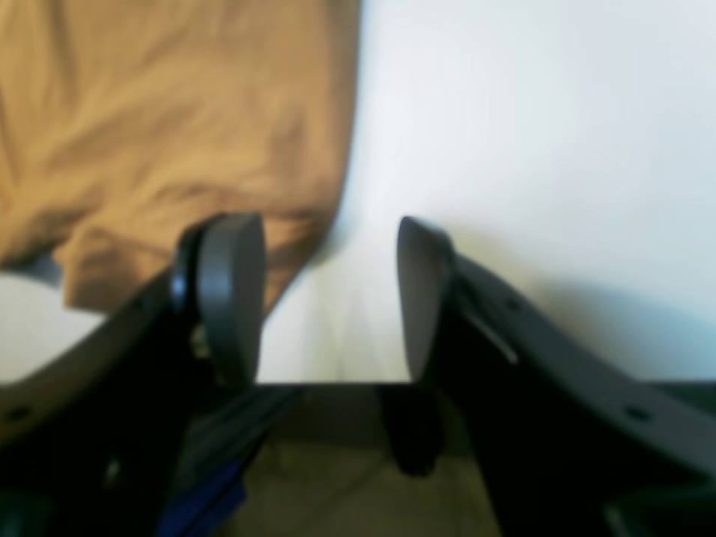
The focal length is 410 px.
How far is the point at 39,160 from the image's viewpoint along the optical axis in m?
0.248

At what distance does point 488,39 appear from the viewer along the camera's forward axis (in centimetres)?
14.0

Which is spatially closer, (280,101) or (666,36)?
(666,36)

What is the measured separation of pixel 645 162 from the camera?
0.126 m

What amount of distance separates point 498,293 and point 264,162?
0.133m

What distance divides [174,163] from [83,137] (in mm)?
75

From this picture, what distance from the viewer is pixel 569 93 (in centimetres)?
13.2

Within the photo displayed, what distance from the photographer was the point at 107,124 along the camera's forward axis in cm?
22.1

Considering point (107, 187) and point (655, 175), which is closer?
point (655, 175)

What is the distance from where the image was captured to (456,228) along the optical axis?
0.502 feet

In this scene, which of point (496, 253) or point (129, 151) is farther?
point (129, 151)

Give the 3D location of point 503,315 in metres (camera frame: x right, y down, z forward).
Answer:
(0.026, 0.008, 0.075)

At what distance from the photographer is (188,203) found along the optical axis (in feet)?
0.660

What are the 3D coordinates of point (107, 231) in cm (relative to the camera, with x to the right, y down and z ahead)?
(-14.4, -2.1, 22.3)

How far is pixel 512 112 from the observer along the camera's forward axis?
0.140 metres

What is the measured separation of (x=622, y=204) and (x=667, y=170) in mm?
14

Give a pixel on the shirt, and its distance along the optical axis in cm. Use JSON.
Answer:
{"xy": [107, 136], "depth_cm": 22.3}

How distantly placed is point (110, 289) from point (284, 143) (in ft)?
0.455
